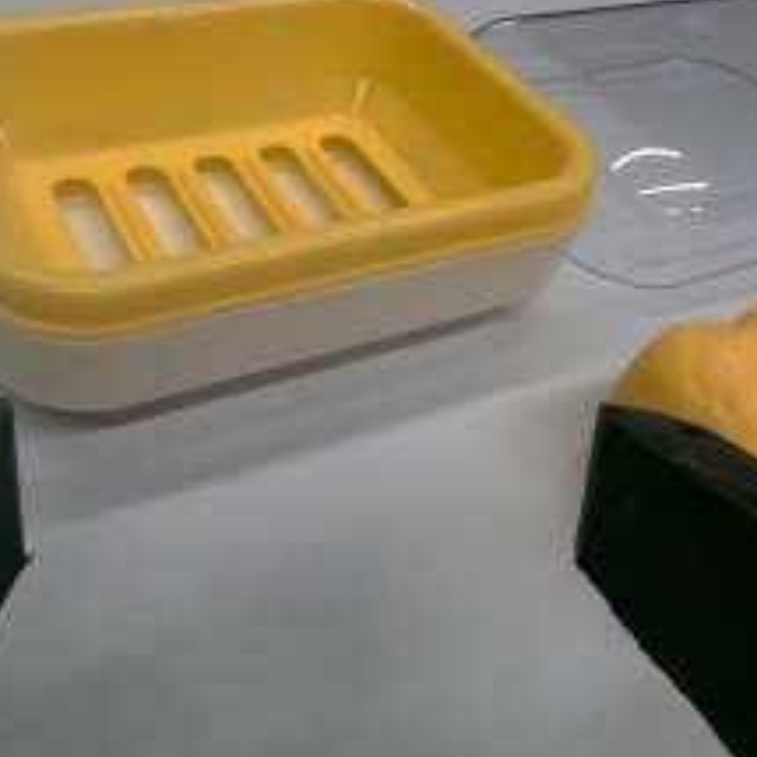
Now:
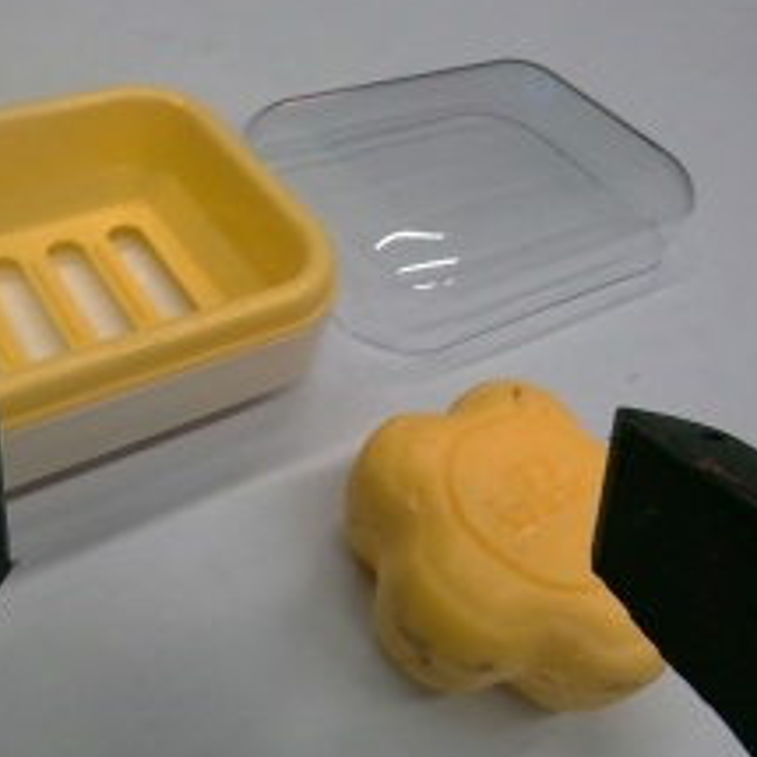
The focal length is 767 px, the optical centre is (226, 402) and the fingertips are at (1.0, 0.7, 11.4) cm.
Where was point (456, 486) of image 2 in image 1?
out of view
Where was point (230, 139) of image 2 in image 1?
[465, 40]
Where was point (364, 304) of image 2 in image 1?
[590, 234]
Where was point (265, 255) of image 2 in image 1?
[502, 160]
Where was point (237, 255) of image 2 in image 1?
[461, 163]
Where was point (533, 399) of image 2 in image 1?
out of view
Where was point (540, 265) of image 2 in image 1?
out of view
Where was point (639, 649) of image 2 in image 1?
out of view
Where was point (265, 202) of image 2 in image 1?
[506, 100]
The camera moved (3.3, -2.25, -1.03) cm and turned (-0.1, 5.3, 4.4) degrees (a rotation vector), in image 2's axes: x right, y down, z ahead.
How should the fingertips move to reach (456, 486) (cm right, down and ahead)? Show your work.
In image 1: out of view, so can't triangulate
Depth by eye ≈ 13.7 cm
Right of the camera = (x - centre x) * depth / focal length = (456 - 226) * 13.7 / 767 = 4.1 cm
Down from the camera = (y - centre y) * depth / focal length = (486 - 402) * 13.7 / 767 = 1.5 cm
Offset = (right, down, depth) - fingertips = (4.1, 1.5, 13.7) - (1.0, 0.7, 11.4) = (3.1, 0.8, 2.3) cm
Would closing now pinch that exact spot? no
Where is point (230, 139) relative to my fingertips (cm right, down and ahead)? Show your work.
In image 1: (465, 40)
Lens distortion: small
Without the rotation = (465, 40) rotated by (0.1, -5.3, -4.4) degrees = (362, 32)
Disparity in x = 362 - 230 = 132 px
Pixels from centre = 362 - 226 = 136 px
Depth = (focal length * move right - pixels from centre * move ahead) / disparity = (767 * 3.3 - 136 * (-1.03)) / 132 = (2531.1 - (-140.08)) / 132 = 2671.18 / 132 = 20.2 cm
Right of the camera = (x - centre x) * depth / focal length = (230 - 226) * 20.2 / 767 = 0.1 cm
Down from the camera = (y - centre y) * depth / focal length = (139 - 402) * 20.2 / 767 = -6.9 cm
Offset = (right, down, depth) - fingertips = (0.1, -6.9, 20.2) - (1.0, 0.7, 11.4) = (-0.9, -7.6, 8.8) cm
Would closing now pinch that exact spot? no
